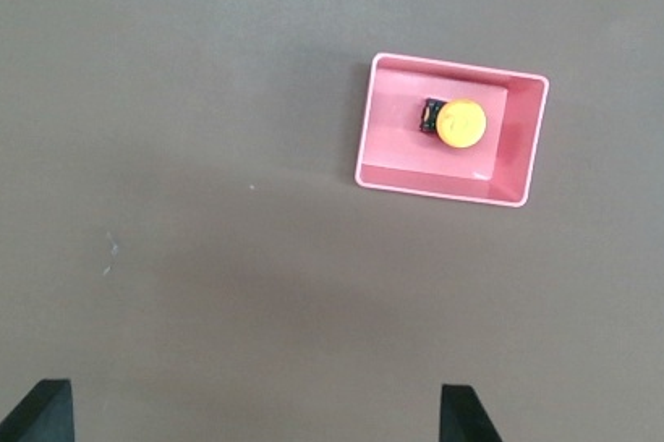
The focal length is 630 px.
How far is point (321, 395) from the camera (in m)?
0.613
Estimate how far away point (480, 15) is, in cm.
56.4
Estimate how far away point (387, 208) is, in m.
0.588
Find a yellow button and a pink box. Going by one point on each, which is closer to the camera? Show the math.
Yellow button: at (459, 120), depth ≈ 49.5 cm
Pink box: at (408, 161), depth ≈ 58.0 cm
Compare the depths: 49.5 < 58.0
Closer to the camera: yellow button
